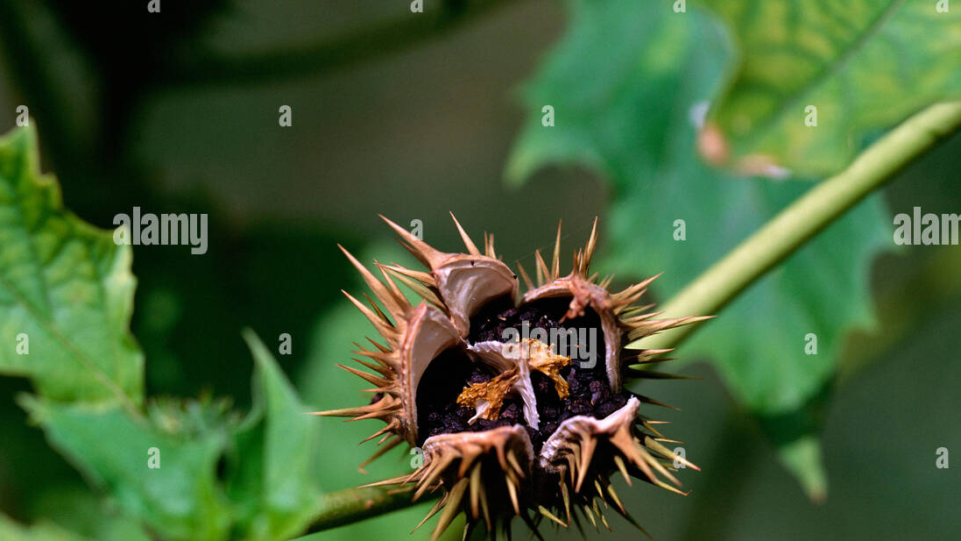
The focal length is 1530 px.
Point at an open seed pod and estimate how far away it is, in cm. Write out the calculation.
Position in the image: (511, 385)
Edges: (347, 255), (678, 491)
Span in pixels = √((678 - 347)² + (491 - 255)²) = 407 px
Physical span ≈ 5.2 cm
Distance from the camera = focal length × physical span / span in pixels = 1530 × 5.2 / 407 = 19.5 cm
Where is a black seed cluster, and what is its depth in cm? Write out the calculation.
Position in the image: (545, 390)
Edges: (417, 395), (604, 359)
Span in pixels = √((604 - 417)² + (395 - 359)²) = 190 px
Physical span ≈ 2.5 cm
Distance from the camera = focal length × physical span / span in pixels = 1530 × 2.5 / 190 = 20.1 cm
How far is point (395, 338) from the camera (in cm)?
19.6
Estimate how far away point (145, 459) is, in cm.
20.7
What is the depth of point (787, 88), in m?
0.16
